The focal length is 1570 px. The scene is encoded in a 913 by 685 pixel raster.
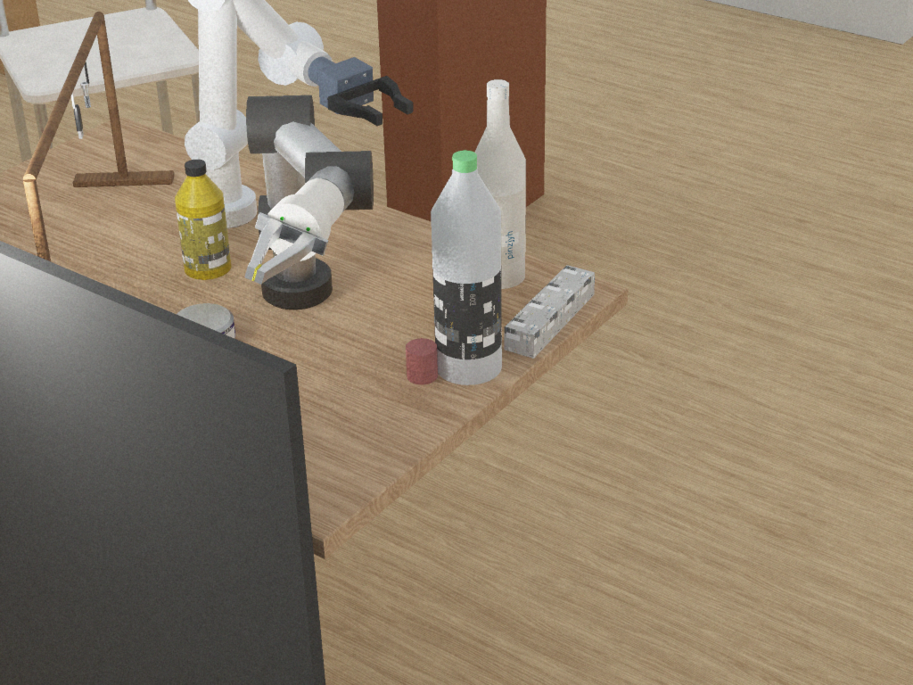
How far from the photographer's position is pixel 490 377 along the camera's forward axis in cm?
206.8

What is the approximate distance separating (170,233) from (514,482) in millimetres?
1004

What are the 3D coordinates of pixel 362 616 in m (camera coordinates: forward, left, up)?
(2.812, 0.168, -0.490)

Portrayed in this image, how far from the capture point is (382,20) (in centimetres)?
359.3

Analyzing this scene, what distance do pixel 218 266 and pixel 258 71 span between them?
2672 mm

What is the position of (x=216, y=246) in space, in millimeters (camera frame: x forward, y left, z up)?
(2278, 348, 139)

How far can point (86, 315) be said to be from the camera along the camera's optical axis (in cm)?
179.6

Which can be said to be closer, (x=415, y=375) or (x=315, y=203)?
(x=315, y=203)

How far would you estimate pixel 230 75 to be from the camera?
2.310 m

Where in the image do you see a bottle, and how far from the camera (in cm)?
(202, 225), 225.1 cm

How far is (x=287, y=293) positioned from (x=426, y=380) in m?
0.273

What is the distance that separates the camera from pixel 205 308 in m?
2.168

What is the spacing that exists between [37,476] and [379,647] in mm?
890

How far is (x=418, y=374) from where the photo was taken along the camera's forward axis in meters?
2.055

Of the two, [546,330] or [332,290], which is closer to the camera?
[546,330]

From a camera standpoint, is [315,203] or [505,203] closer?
[315,203]

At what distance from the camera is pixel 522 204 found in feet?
7.250

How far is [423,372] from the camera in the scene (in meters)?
2.053
